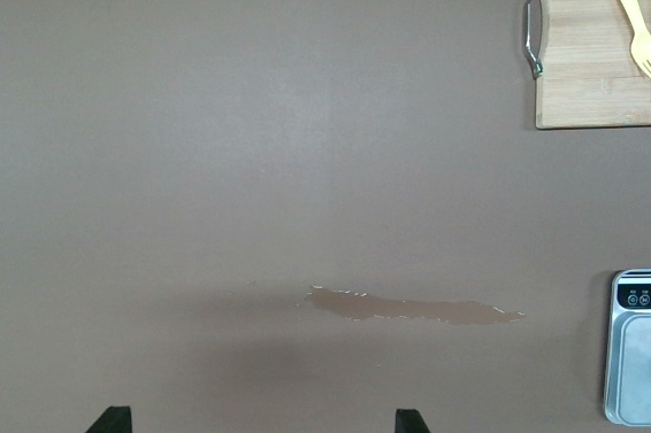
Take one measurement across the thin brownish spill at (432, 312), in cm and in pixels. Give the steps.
Actual size ~ 26.7 cm
Edges: (309, 300), (514, 320)
Size in pixels = sqrt((514 - 309)**2 + (320 - 300)**2) = 206 px
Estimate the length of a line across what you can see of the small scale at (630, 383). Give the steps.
Actual size ~ 19.6 cm
Edges: (631, 270), (631, 425)
Size in pixels = 425 - 270 = 155 px
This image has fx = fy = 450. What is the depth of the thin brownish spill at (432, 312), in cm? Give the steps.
Distance = focal length * actual size / size in pixels = 450 * 26.7 / 206 = 58.3 cm
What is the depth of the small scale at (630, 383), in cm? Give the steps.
Distance = focal length * actual size / size in pixels = 450 * 19.6 / 155 = 56.9 cm
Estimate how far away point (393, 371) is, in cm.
58.7
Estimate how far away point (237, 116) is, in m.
0.548
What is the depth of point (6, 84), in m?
0.547
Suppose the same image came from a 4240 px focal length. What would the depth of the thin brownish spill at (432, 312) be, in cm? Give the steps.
Distance = focal length * actual size / size in pixels = 4240 * 26.7 / 206 = 549.6 cm
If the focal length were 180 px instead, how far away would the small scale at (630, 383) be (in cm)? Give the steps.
Distance = focal length * actual size / size in pixels = 180 * 19.6 / 155 = 22.8 cm
